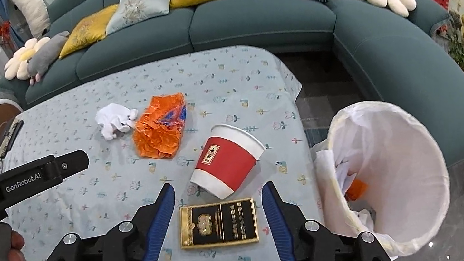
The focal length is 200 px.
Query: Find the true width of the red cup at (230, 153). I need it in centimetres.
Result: 6.4 cm or so.
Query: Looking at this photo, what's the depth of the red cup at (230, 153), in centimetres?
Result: It's 24.0 cm away.
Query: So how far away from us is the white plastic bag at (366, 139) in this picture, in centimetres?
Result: It's about 30.2 cm away.
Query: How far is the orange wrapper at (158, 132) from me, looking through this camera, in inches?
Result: About 11.9 in.
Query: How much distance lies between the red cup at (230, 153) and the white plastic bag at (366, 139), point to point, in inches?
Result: Approximately 10.7 in.
